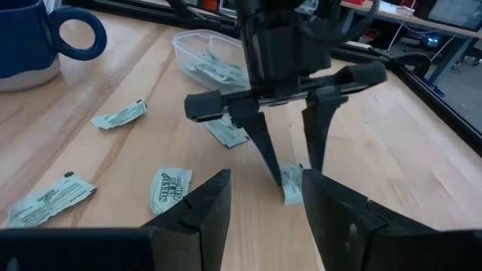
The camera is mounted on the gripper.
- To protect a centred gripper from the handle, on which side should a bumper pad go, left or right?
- left
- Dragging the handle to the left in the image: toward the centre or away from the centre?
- away from the centre
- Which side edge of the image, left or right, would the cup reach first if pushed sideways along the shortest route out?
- left
